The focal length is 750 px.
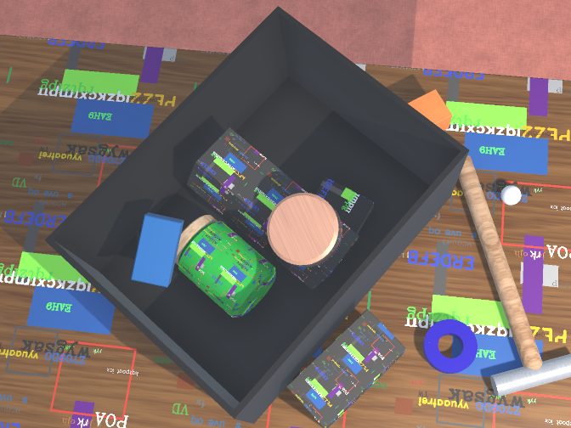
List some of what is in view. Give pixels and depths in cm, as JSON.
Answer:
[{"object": "hammer", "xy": [511, 302], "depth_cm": 94.8}, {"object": "box", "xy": [346, 368], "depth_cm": 89.1}, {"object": "can", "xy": [304, 229], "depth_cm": 86.4}, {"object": "ball", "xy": [511, 194], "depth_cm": 98.9}]

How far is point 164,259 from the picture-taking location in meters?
0.916

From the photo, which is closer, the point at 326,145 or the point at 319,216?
the point at 319,216

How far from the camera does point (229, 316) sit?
99.6 cm

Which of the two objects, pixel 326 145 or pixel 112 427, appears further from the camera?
pixel 326 145

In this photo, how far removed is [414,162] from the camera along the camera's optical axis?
1.000m

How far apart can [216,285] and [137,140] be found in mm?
278

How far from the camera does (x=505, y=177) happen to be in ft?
3.361

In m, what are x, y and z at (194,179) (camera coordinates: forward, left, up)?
(0.949, 0.115, 0.043)

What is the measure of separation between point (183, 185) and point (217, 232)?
13.5cm

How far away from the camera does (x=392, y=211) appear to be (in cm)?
102.0

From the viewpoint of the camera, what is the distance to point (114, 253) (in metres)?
1.027

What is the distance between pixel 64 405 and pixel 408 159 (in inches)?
21.87

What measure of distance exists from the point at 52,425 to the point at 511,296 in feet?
2.010

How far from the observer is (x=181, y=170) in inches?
40.10

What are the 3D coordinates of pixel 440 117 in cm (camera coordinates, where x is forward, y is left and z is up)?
(101.0, -21.0, 13.1)

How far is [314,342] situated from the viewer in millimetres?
901

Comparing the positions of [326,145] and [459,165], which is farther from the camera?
[326,145]
